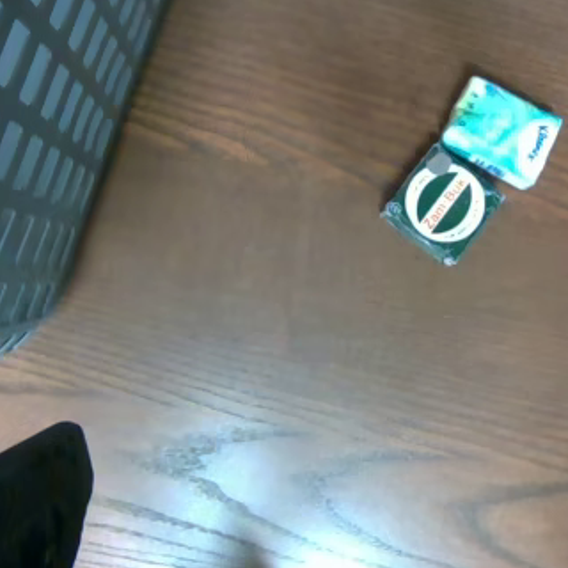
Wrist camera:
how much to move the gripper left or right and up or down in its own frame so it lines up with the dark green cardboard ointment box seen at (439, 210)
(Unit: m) 0.053 m right, 0.076 m down.
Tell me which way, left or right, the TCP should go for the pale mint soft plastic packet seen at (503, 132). Right.
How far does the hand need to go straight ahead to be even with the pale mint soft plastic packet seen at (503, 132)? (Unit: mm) 327 mm.
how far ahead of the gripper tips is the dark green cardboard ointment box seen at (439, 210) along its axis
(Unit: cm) 30.2 cm.
